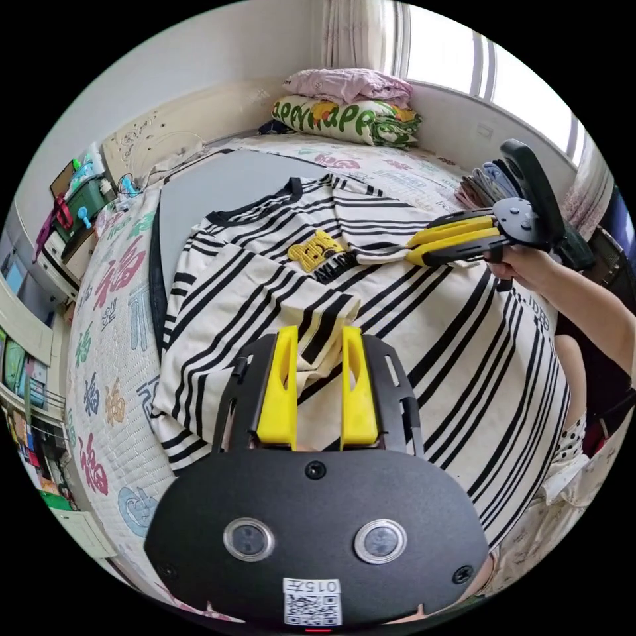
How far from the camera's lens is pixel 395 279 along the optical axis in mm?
258

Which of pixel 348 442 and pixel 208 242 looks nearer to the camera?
pixel 348 442

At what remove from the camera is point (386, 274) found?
0.863ft

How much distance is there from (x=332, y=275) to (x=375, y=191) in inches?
11.77

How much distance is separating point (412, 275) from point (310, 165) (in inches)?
21.77

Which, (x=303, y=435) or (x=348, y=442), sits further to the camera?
(x=303, y=435)

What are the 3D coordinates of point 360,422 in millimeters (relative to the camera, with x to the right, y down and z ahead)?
(16, 38, 66)

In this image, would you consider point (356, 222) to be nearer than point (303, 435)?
No

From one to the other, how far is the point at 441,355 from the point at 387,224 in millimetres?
260

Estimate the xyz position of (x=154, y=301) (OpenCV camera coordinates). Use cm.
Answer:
(-31.2, -4.4, 26.6)

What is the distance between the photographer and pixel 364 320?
0.229 metres

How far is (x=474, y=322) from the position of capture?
227mm

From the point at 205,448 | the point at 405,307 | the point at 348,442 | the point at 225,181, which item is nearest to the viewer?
the point at 348,442

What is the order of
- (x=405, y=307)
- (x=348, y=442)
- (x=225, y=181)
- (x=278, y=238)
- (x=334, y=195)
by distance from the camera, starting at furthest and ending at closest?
(x=225, y=181)
(x=334, y=195)
(x=278, y=238)
(x=405, y=307)
(x=348, y=442)

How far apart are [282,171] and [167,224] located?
0.386 meters

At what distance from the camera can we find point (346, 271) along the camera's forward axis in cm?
26.3

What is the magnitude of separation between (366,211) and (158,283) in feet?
1.482

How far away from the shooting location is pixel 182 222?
1.208 ft

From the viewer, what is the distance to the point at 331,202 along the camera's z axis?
1.159 ft

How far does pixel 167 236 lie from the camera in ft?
1.129

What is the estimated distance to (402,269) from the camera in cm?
26.8

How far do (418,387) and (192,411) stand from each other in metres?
0.265

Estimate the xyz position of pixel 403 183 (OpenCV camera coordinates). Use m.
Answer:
(0.286, -0.482, 0.487)
